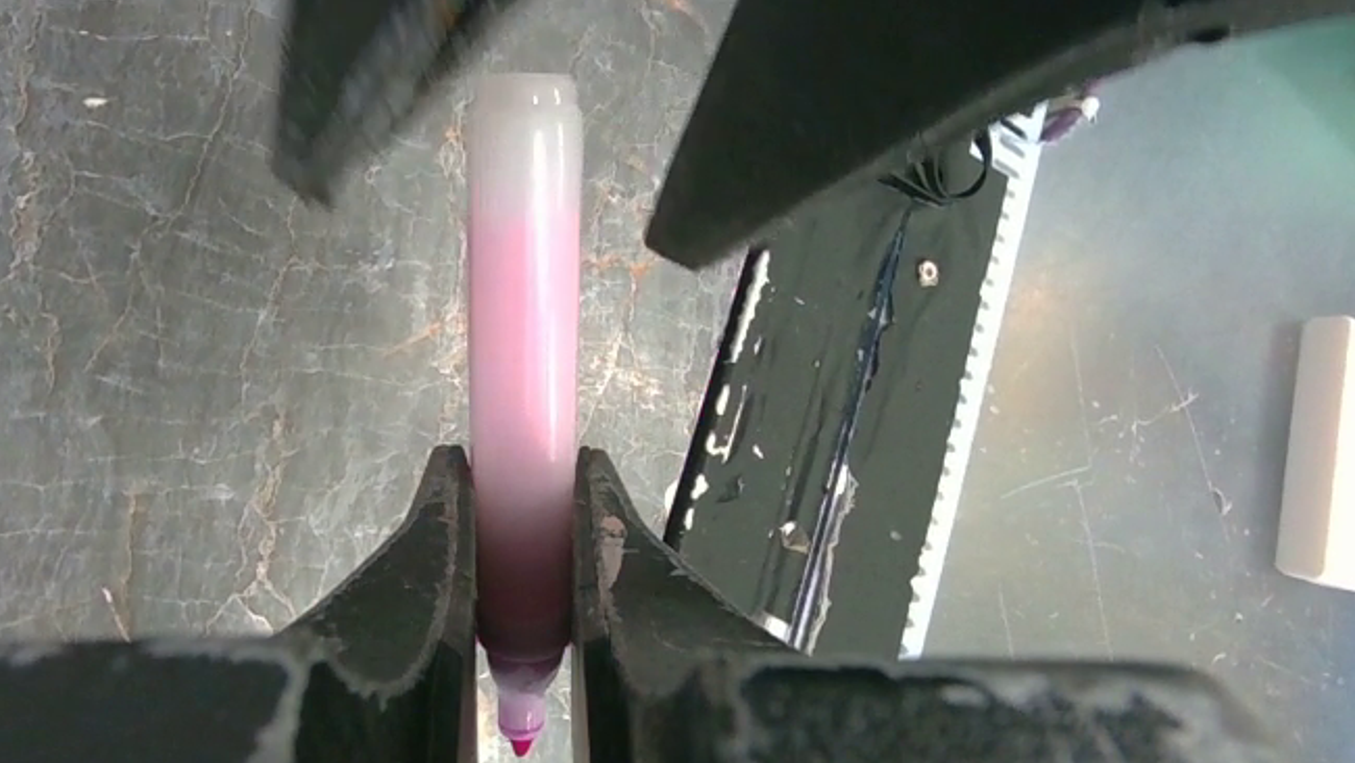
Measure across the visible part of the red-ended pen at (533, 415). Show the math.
True size ≈ 1.4 cm
Opposite edges: (470, 415), (574, 415)
Apparent size = 574 - 470 = 104 px
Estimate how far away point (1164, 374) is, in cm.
44.2
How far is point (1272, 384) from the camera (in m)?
0.48
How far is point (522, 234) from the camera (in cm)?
11.1
